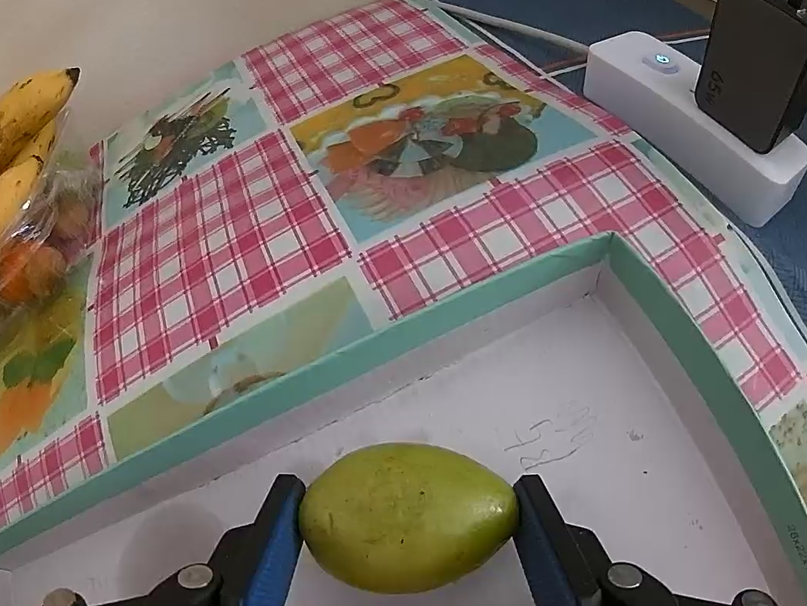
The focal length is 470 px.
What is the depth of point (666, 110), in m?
0.15
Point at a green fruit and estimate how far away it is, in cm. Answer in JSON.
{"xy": [396, 518], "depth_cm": 9.5}
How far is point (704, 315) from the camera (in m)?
0.13
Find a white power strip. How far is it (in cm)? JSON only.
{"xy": [639, 79], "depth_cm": 15.4}
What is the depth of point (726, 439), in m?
0.10
